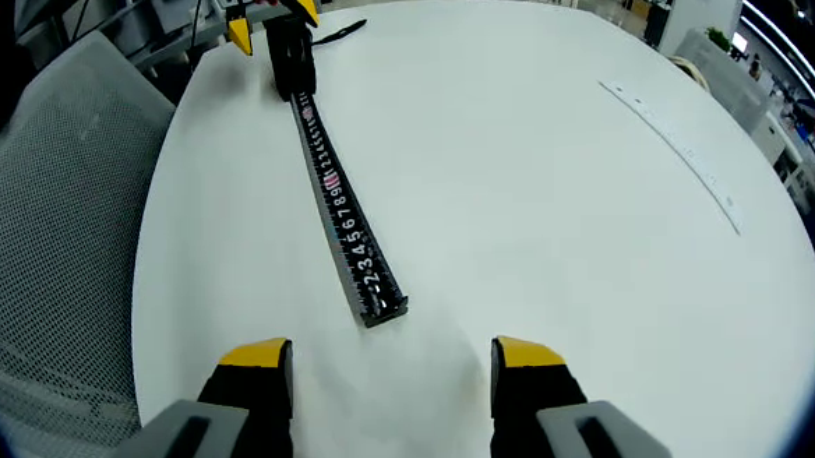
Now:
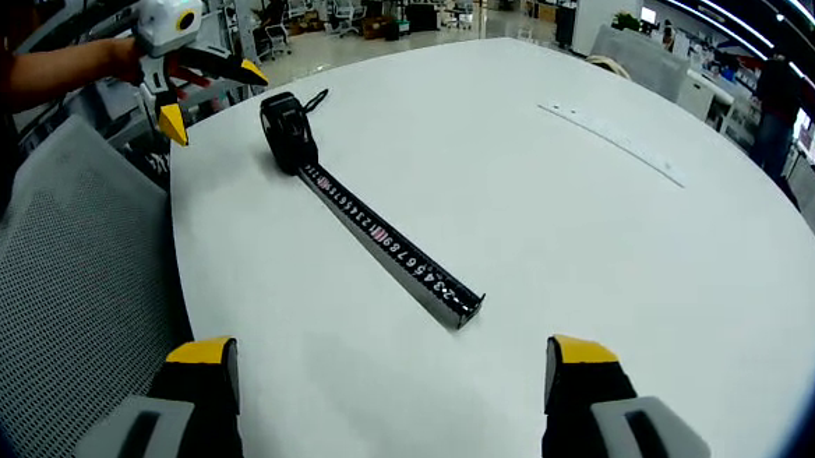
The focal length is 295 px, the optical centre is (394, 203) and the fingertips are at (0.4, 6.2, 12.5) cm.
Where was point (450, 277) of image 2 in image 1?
[381, 257]
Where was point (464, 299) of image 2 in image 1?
[385, 291]
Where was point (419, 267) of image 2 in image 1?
[354, 232]
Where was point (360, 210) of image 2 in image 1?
[326, 149]
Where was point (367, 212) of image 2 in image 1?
[331, 153]
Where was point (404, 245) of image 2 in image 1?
[349, 200]
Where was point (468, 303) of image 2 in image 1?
[389, 299]
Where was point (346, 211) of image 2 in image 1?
[313, 147]
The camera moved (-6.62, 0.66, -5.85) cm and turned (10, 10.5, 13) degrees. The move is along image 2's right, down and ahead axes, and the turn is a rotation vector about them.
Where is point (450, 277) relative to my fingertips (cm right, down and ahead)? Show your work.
In image 1: (381, 257)
Lens distortion: small
Corrected for the turn = (381, 257) rotated by (-10, -10.5, -13) degrees = (344, 322)
Shift in x = 344 - 450 = -106 px
Pixels from centre = 344 - 394 = -50 px
Depth = (focal length × move right - pixels from centre × move ahead) / shift = (295 × (-6.62) - (-50) × (-5.85)) / (-106) = (-1952.9 - 292.5) / (-106) = -2245.4 / (-106) = 21.2 cm
Right of the camera ≈ 4.1 cm
Down from the camera ≈ 5.5 cm
From the fingertips = (right, down, depth) - fingertips = (4.1, 5.5, 21.2) - (0.4, 6.2, 12.5) = (3.7, -0.7, 8.7) cm
Would the fingertips close on that exact spot? no
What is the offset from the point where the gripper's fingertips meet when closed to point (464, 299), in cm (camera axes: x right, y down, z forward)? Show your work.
In image 1: (385, 291)
Lens distortion: small
Corrected for the turn = (385, 291) rotated by (-10, -10.5, -13) degrees = (356, 359)
Shift in x = 356 - 464 = -108 px
Pixels from centre = 356 - 394 = -38 px
Depth = (focal length × move right - pixels from centre × move ahead) / shift = (295 × (-6.62) - (-38) × (-5.85)) / (-108) = (-1952.9 - 222.3) / (-108) = -2175.2 / (-108) = 20.1 cm
Right of the camera ≈ 5.0 cm
Down from the camera ≈ 6.9 cm
From the fingertips = (right, down, depth) - fingertips = (5.0, 6.9, 20.1) - (0.4, 6.2, 12.5) = (4.6, 0.7, 7.6) cm
Would the fingertips close on that exact spot? no
